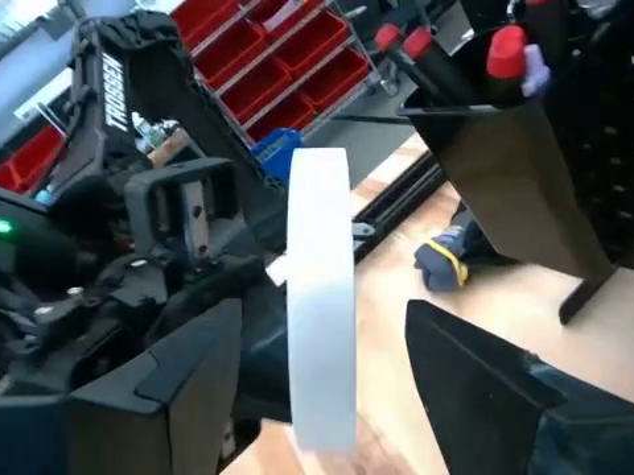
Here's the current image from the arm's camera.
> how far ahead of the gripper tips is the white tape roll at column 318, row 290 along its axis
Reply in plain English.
Ignoring sideways offset, the white tape roll at column 318, row 290 is ahead of the fingertips along the gripper's pointing direction by 1.1 cm.
